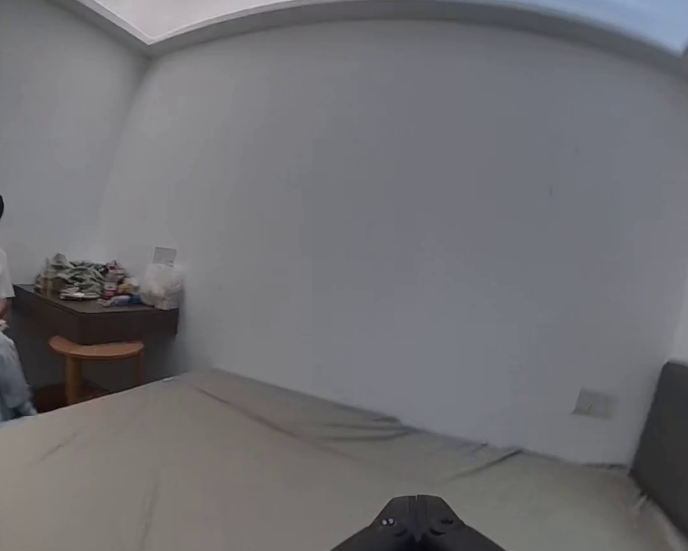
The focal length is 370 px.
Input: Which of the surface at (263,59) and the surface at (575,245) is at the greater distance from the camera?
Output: the surface at (263,59)
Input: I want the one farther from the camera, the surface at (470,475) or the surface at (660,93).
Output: the surface at (660,93)
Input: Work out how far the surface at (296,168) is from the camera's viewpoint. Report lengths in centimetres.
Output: roughly 168 cm
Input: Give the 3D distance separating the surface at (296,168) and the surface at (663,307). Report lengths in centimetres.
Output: roughly 172 cm
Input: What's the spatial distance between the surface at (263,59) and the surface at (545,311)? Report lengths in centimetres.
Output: roughly 193 cm
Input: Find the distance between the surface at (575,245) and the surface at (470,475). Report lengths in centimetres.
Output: roughly 97 cm
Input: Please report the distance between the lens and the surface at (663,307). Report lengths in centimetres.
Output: roughly 109 cm
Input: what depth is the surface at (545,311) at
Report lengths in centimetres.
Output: roughly 126 cm
